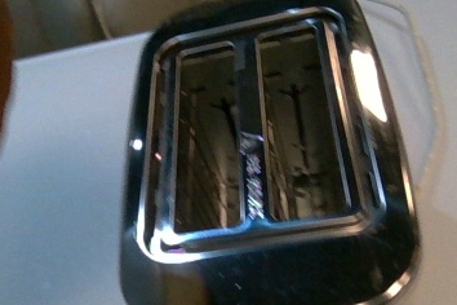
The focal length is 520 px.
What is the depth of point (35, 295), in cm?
50.1
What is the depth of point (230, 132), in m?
0.39
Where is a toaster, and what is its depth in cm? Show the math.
Pixel: (270, 224)
Edge pixels: (125, 193), (414, 214)
Span in the image = sqrt((414 - 125)^2 + (214 - 193)^2) = 290 px
True span: about 15.3 cm
Depth = focal length * true span / span in the image = 520 * 15.3 / 290 = 27.4 cm
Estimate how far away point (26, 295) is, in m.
0.50
